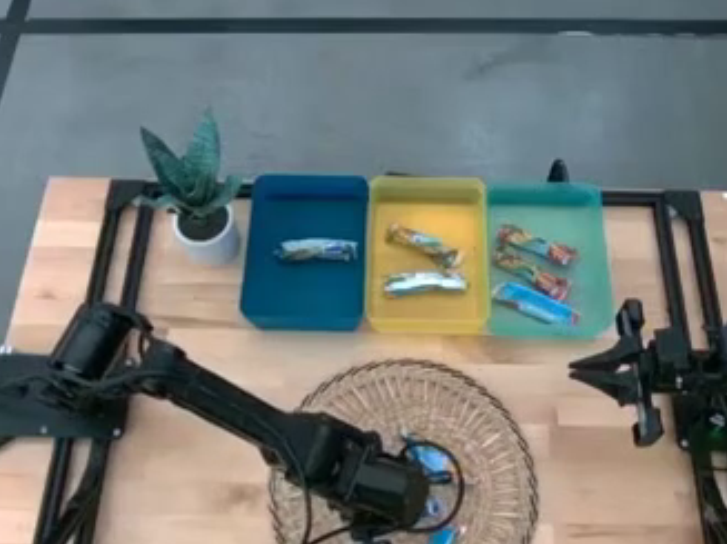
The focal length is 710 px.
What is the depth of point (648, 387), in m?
0.856
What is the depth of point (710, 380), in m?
0.857
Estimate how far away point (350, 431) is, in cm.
76.7
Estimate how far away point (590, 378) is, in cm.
87.2
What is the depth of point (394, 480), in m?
0.744
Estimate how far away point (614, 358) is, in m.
0.880
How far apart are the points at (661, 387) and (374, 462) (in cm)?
36.5
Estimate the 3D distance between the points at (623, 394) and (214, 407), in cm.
49.7
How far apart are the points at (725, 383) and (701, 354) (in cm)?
4.4
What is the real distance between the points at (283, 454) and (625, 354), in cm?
43.7
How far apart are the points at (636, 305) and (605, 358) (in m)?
0.081
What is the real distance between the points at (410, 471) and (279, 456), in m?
0.144
